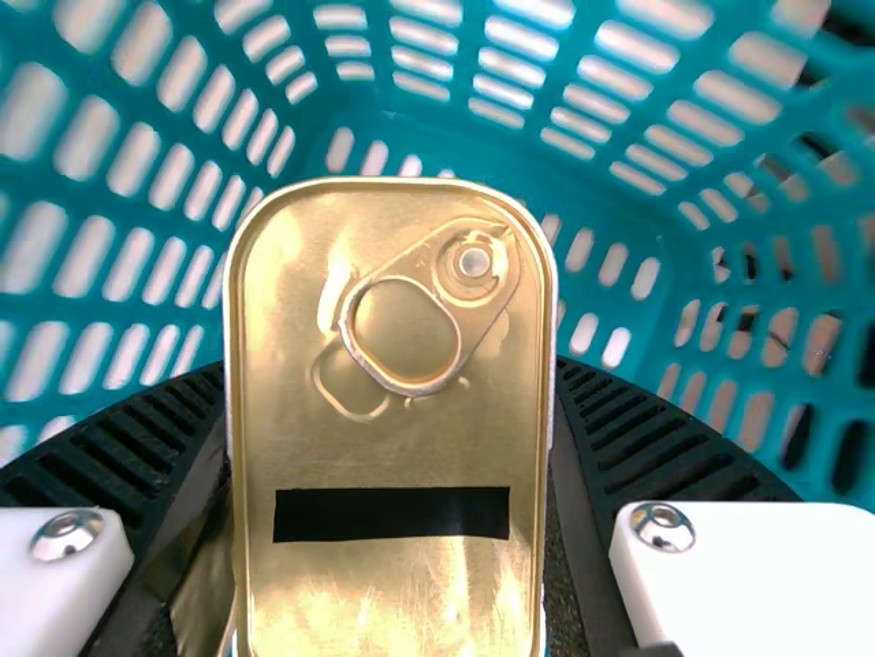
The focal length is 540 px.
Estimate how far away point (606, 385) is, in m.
0.11
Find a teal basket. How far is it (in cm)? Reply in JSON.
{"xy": [685, 143], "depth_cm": 19.4}
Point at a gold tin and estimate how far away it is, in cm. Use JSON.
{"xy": [390, 301], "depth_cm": 9.3}
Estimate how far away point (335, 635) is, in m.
0.09
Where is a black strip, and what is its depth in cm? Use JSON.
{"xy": [308, 513], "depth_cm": 9.3}
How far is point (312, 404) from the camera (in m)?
0.09
